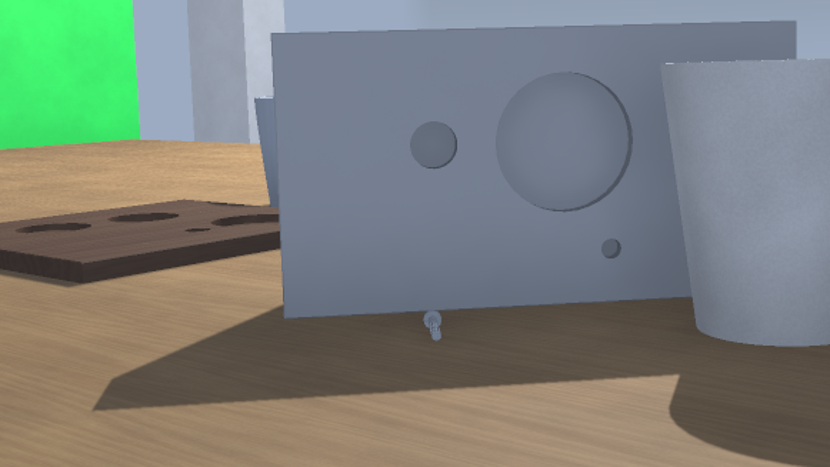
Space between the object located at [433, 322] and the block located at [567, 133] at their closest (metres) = 0.024
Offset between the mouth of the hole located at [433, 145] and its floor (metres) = 0.006
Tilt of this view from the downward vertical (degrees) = 82
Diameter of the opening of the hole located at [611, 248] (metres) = 0.007
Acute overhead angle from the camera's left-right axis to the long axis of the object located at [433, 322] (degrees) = 88
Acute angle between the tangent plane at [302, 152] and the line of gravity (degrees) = 0
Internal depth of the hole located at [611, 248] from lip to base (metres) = 0.005
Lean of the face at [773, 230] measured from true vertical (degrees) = 7
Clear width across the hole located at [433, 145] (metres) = 0.016
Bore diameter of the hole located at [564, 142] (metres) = 0.048
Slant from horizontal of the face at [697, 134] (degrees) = 82
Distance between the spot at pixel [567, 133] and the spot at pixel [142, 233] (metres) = 0.241
